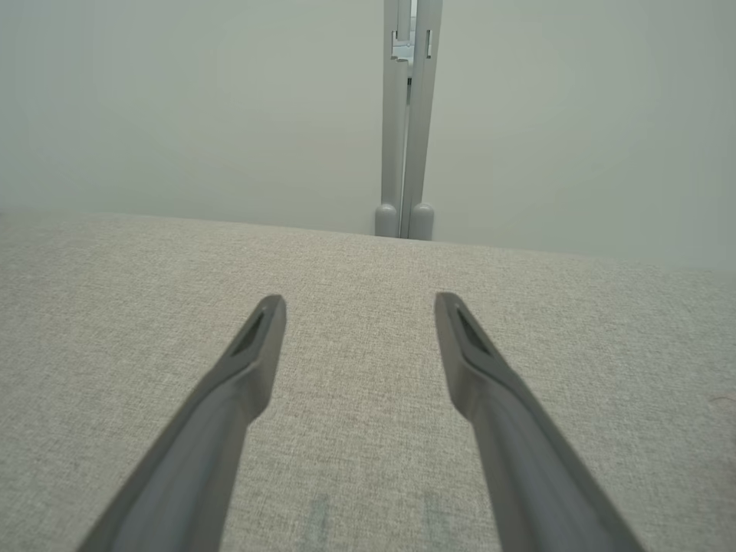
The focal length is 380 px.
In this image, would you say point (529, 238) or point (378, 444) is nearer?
point (378, 444)

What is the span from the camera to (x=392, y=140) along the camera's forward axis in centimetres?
56.7

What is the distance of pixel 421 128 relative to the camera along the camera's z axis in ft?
1.82

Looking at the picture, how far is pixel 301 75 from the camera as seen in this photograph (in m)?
0.53

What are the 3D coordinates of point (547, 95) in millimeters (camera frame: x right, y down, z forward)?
(237, -240, 511)

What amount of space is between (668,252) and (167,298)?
70.6 cm

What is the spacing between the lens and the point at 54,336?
0.23 m

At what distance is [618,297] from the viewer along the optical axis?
0.27m

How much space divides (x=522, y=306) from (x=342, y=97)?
1.392 ft

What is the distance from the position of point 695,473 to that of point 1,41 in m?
0.93

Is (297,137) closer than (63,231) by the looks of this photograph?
No

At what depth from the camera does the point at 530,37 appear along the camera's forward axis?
18.83 inches

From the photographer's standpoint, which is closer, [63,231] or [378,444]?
[378,444]

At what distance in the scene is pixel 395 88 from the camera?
531 millimetres

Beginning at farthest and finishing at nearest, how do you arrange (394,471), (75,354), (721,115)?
(721,115) → (75,354) → (394,471)

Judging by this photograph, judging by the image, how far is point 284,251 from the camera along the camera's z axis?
31.3 cm

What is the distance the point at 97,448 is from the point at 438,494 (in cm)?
16.3

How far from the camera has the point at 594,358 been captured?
0.22m

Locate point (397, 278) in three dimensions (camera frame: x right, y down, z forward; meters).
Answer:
(0.022, 0.002, 0.283)

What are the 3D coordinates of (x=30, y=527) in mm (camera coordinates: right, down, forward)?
(-146, 109, 149)

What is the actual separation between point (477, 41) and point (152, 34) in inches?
17.85

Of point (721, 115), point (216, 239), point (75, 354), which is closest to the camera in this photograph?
point (75, 354)

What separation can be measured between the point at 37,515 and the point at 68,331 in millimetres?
116
